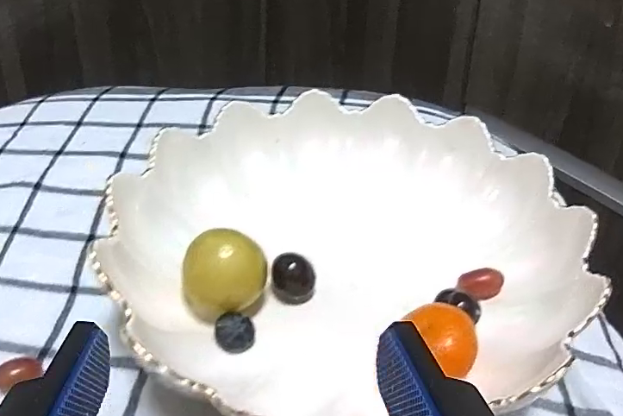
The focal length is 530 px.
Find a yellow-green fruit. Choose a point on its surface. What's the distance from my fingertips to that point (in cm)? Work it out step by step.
Where the fingertips would meet: pixel (247, 332), depth ~ 12.9 cm
Yellow-green fruit: pixel (223, 263), depth ~ 27.8 cm
Ahead = object depth - fingertip depth = 27.8 - 12.9 = 14.9 cm
Right of the fingertips ~ -1.1 cm
Down from the fingertips ~ 0.4 cm
Straight-line distance = sqrt(ahead**2 + right**2 + down**2) = sqrt(14.9**2 + (-1.1)**2 + 0.4**2) = 14.9 cm
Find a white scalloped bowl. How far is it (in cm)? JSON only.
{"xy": [390, 204], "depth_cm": 37.4}
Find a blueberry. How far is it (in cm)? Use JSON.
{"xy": [233, 325], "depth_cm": 27.3}
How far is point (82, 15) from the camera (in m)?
0.661
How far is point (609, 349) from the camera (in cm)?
25.5
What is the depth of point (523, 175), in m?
0.317
